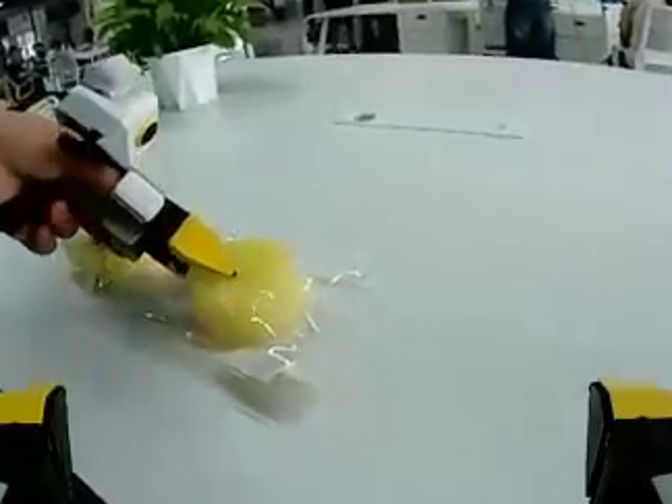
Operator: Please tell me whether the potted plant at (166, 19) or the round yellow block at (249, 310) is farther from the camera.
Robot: I'd go with the potted plant.
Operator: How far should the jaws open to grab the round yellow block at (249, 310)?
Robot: I'd say 77mm.
